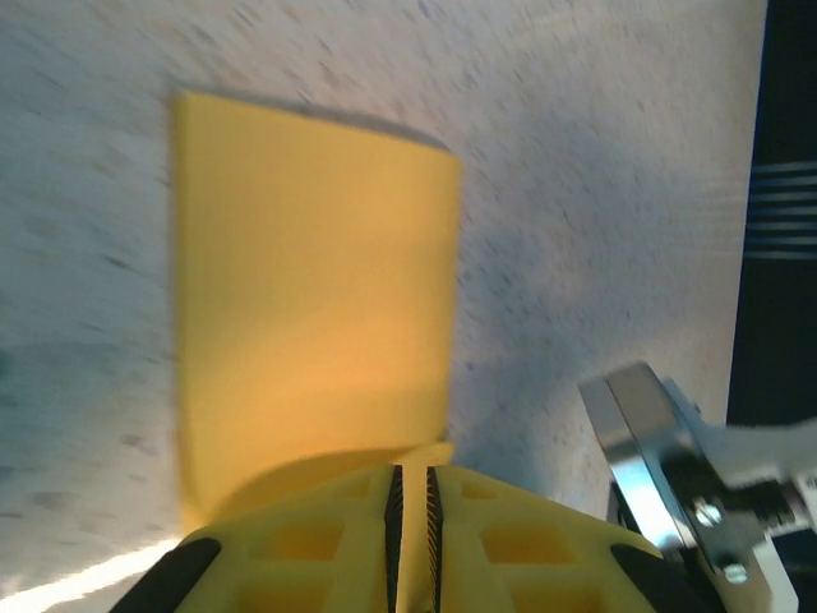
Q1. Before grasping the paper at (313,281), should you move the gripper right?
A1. nope

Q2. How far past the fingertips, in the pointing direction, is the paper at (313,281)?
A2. 2.2 inches

